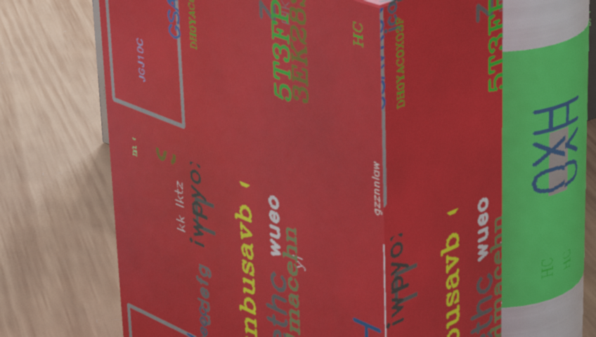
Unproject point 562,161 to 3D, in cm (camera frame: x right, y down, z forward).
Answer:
(10.5, -0.3, 86.0)

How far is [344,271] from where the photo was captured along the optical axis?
78.2 centimetres

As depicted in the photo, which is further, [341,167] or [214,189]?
[214,189]

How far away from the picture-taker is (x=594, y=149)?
112.8 cm

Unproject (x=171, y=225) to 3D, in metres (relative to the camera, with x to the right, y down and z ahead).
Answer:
(-0.050, 0.022, 0.855)

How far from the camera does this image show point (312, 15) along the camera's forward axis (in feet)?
2.47

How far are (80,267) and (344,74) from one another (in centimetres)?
30.1

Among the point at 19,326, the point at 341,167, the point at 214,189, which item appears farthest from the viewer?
the point at 19,326

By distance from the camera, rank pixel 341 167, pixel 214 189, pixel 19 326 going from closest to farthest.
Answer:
pixel 341 167
pixel 214 189
pixel 19 326

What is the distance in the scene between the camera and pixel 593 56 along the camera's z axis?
1.15 meters

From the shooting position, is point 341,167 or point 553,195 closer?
point 341,167

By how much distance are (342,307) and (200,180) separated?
8.2cm

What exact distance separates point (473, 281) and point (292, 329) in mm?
71

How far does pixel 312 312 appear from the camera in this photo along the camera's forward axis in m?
0.80

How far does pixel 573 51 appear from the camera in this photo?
847mm

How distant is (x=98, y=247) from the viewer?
40.79 inches

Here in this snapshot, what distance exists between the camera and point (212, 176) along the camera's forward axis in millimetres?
825

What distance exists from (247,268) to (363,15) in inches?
5.30

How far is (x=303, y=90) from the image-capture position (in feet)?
2.52

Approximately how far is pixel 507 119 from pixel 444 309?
9.0 cm

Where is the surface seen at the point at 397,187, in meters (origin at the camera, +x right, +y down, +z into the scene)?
(0.035, 0.007, 0.758)

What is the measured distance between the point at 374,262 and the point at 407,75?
0.07m

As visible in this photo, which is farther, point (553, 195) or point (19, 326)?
point (19, 326)
